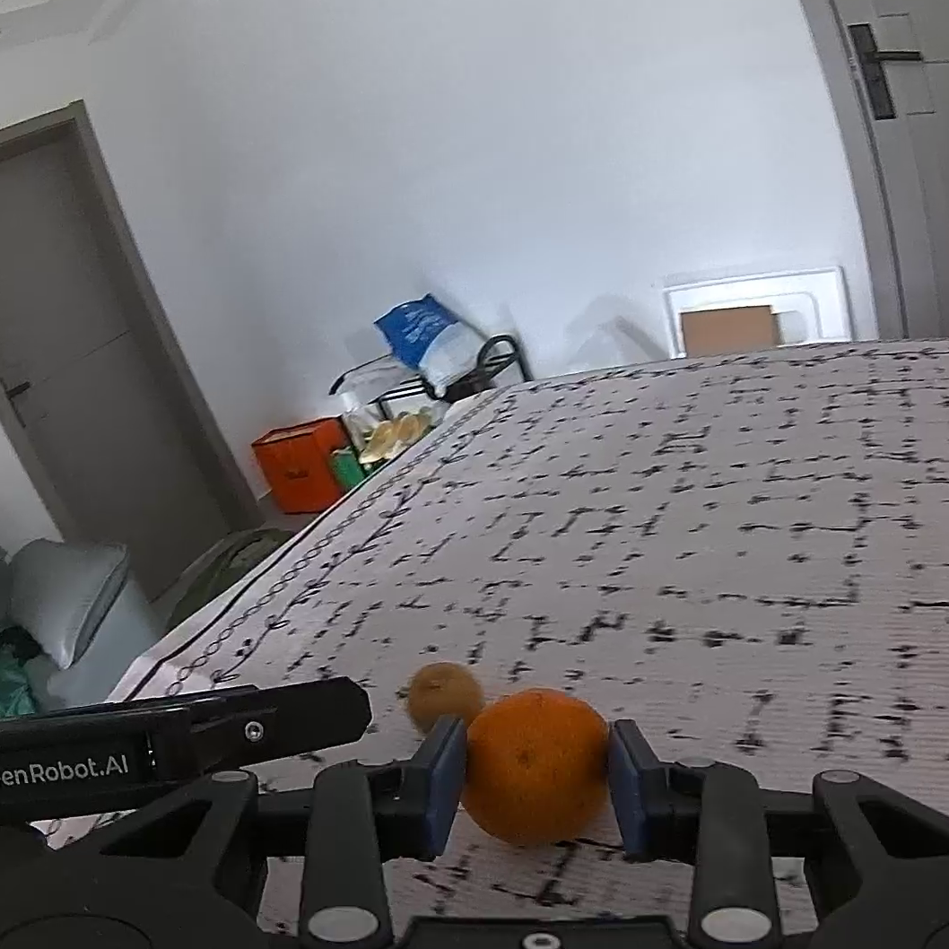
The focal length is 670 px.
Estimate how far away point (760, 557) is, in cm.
24.0
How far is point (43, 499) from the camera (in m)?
1.835
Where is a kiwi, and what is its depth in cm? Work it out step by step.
Position in the image: (444, 690)
Endpoints: (407, 704), (480, 686)
Apparent size = sqrt((480 - 407)**2 + (704 - 686)**2) = 75 px
Actual size ~ 2.5 cm
Depth = focal length * actual size / apparent size = 670 * 2.5 / 75 = 22.3 cm
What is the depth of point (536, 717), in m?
0.132
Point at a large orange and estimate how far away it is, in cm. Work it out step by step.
Position in the image: (534, 746)
Endpoints: (534, 844), (536, 690)
Apparent size = sqrt((536 - 534)**2 + (844 - 690)**2) = 154 px
Actual size ~ 3.2 cm
Depth = focal length * actual size / apparent size = 670 * 3.2 / 154 = 13.9 cm
